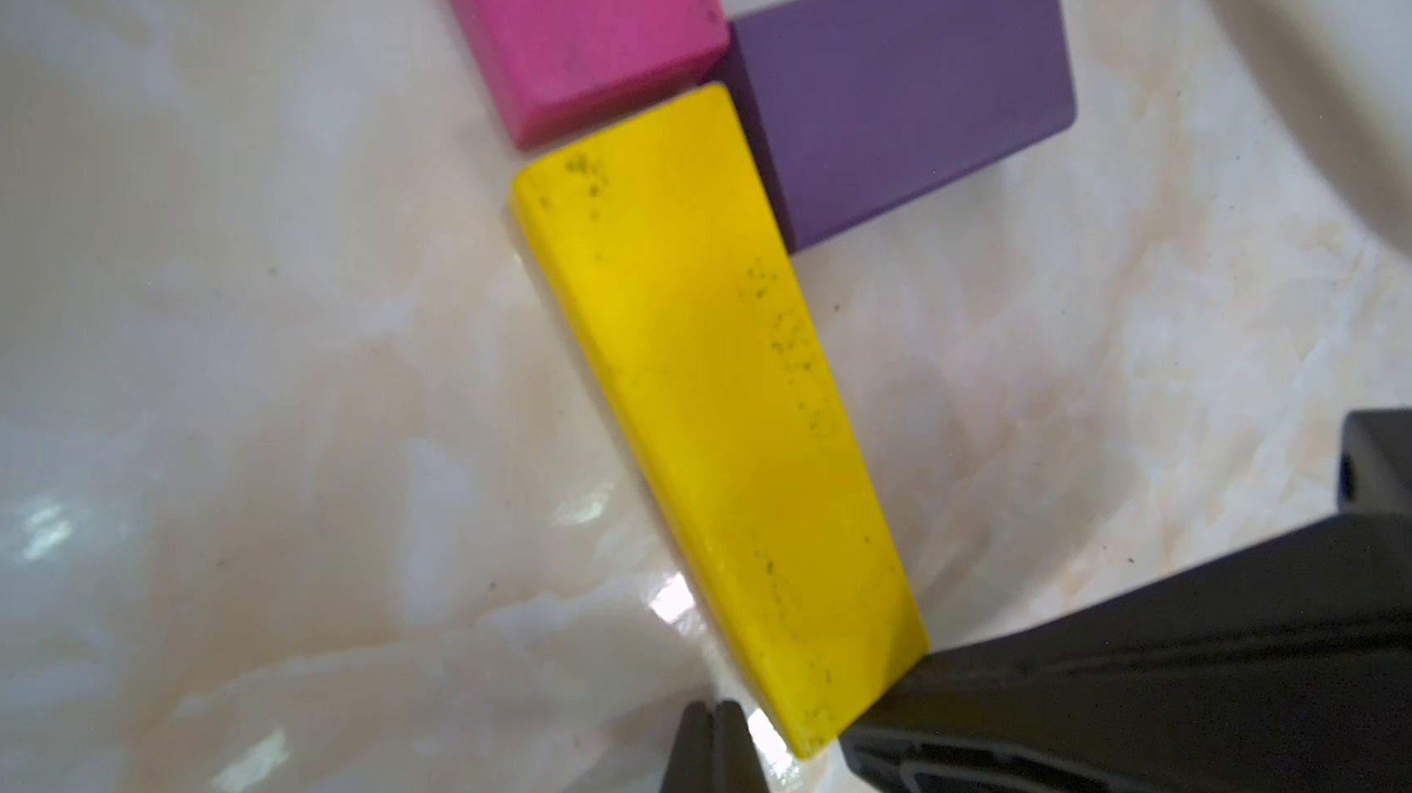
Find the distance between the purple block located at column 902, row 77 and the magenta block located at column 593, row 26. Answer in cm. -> 4.6 centimeters
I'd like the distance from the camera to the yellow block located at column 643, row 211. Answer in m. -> 0.070 meters
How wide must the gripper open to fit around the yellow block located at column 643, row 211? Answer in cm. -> 3.0 centimeters
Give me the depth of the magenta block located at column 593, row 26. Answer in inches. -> 2.6 inches
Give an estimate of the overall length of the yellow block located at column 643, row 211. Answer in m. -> 0.088 meters
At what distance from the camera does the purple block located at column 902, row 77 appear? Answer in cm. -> 8.3 centimeters
